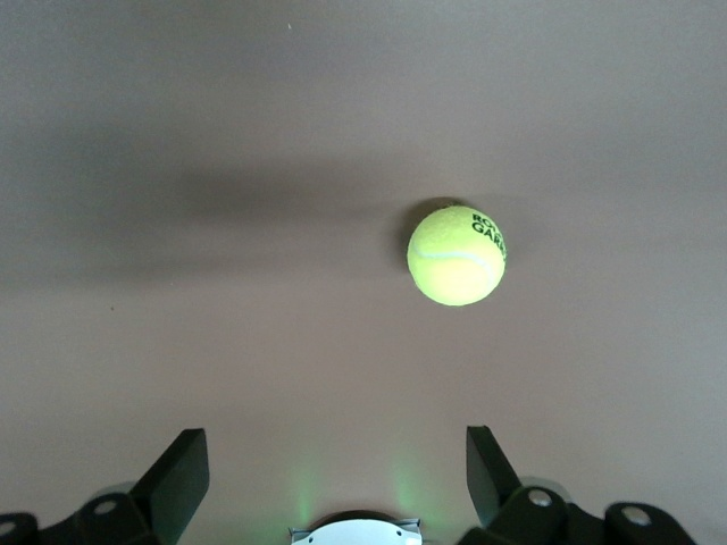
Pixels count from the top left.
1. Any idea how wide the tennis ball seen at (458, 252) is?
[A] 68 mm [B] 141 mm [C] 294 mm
[A] 68 mm
